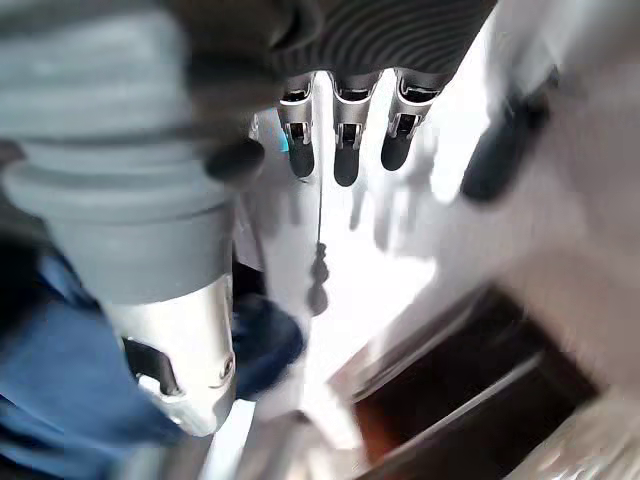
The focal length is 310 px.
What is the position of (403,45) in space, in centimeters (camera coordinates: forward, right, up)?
(6.5, 2.0, 4.3)

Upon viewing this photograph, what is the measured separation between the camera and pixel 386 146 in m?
0.162

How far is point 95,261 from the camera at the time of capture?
0.200 feet

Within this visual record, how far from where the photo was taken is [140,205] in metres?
0.053

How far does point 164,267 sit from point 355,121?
0.125m

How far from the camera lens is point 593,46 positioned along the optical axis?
0.242 m

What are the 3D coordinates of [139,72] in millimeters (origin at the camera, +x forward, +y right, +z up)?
(41, -22, 24)

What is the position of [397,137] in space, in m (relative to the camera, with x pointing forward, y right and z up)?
(0.150, 0.044, 0.056)

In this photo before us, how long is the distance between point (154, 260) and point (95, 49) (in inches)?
1.37

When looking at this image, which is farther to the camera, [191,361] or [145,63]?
[191,361]

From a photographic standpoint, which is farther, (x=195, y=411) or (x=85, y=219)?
(x=195, y=411)

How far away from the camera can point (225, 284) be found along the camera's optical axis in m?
0.076

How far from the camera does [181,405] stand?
3.33 inches

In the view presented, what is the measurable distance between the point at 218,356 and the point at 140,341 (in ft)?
0.061

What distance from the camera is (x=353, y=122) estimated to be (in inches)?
6.09

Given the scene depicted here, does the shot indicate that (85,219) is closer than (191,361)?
Yes

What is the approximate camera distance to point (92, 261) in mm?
61

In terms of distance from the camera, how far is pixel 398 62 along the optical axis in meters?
0.071

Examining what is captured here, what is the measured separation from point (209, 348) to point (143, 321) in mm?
17

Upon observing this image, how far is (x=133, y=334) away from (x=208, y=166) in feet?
0.147

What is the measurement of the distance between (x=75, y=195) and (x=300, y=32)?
0.046 metres
